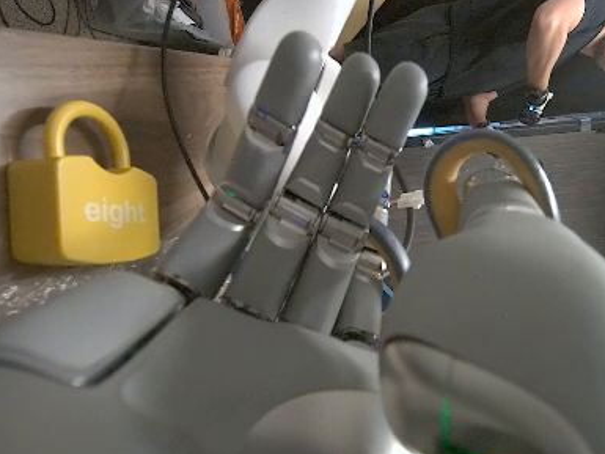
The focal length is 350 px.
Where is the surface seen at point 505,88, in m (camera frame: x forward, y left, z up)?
(1.309, -0.810, 0.510)

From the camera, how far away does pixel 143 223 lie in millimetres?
223

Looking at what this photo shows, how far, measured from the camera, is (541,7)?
1059 mm

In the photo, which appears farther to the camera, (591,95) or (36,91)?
(591,95)

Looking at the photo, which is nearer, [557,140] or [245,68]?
[245,68]

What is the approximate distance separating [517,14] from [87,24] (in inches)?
56.35

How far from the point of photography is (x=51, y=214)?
0.178 meters

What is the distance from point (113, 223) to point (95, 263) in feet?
0.072

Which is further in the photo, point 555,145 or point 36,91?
point 555,145

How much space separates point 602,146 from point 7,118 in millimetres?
2242

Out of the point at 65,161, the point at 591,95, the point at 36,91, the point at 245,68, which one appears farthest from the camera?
the point at 591,95

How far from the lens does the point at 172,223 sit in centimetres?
29.3

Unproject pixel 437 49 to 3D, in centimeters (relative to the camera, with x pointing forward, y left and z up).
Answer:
(127.8, -51.4, 61.8)

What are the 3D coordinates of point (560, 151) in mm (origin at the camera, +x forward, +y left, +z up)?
(1686, -1364, 371)

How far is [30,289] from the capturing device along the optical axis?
0.192 meters

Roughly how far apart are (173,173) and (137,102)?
0.175 feet

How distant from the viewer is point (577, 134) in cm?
164.0

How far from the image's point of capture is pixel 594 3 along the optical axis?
1.058 m

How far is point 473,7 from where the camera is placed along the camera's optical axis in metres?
1.239

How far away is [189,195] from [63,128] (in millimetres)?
128

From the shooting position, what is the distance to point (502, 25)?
1194 mm

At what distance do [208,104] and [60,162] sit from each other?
0.194m

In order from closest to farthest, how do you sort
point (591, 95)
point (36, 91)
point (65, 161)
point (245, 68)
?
1. point (65, 161)
2. point (36, 91)
3. point (245, 68)
4. point (591, 95)
